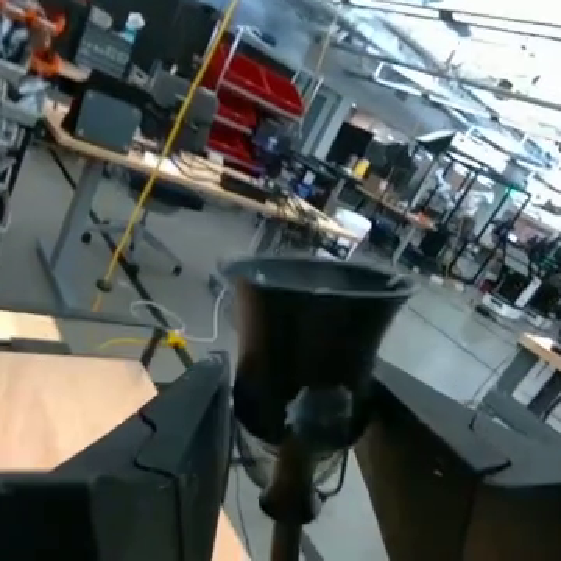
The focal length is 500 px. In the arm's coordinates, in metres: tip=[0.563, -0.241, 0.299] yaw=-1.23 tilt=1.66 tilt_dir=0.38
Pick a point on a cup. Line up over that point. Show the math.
Cup: at (310, 419)
Where the gripper would land: below the picture
Gap right in the picture ~ 0.000 m
Gap up in the picture ~ -0.026 m (as if seen from straight overhead; perspective puts the point's pixel above the landing spot)
Picture right, in the arm's axes = (cos(yaw), sin(yaw)) = (cos(-1.23), sin(-1.23)) = (0.334, -0.942)
Picture up, in the arm's axes = (-sin(yaw), cos(yaw)) = (0.942, 0.334)
Move = gap right * picture right + gap up * picture up = 0.000 * (0.334, -0.942) + (-0.026) * (0.942, 0.334) = (-0.024, -0.009) m
New position = tip + move = (0.563, -0.241) + (-0.024, -0.009) = (0.539, -0.250) m
Distance to move = sqrt((-0.024)**2 + (-0.009)**2) = 0.026 m
Lined up to begin with (within 0.02 m)? 0.026 >= 0.02, so no
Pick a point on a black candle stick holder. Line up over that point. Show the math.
Black candle stick holder: at (312, 318)
Where the gripper would land: below the picture
Gap right in the picture ~ -0.006 m
Gap up in the picture ~ -0.024 m (as if seen from straight overhead; perspective puts the point's pixel above the landing spot)
Picture right, in the arm's axes = (cos(yaw), sin(yaw)) = (cos(-1.23), sin(-1.23)) = (0.334, -0.942)
Picture up, in the arm's axes = (-sin(yaw), cos(yaw)) = (0.942, 0.334)
Move = gap right * picture right + gap up * picture up = -0.006 * (0.334, -0.942) + (-0.024) * (0.942, 0.334) = (-0.025, -0.002) m
New position = tip + move = (0.563, -0.241) + (-0.025, -0.002) = (0.538, -0.243) m
Distance to move = sqrt((-0.025)**2 + (-0.002)**2) = 0.025 m
Lined up to begin with (within 0.02 m)? 0.025 >= 0.02, so no
